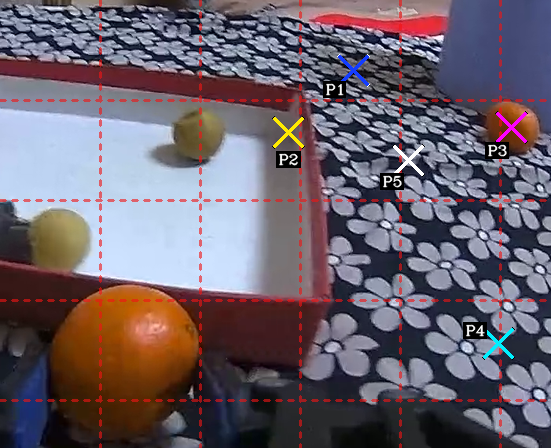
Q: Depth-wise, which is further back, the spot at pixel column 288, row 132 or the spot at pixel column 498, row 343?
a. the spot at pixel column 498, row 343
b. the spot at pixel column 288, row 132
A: b
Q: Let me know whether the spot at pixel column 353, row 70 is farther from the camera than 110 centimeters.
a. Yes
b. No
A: b
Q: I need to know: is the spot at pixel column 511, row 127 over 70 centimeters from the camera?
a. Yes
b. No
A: b
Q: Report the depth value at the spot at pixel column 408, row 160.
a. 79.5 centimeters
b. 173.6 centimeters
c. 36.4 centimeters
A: c
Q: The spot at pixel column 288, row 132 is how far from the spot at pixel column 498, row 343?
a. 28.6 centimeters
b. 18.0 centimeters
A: b
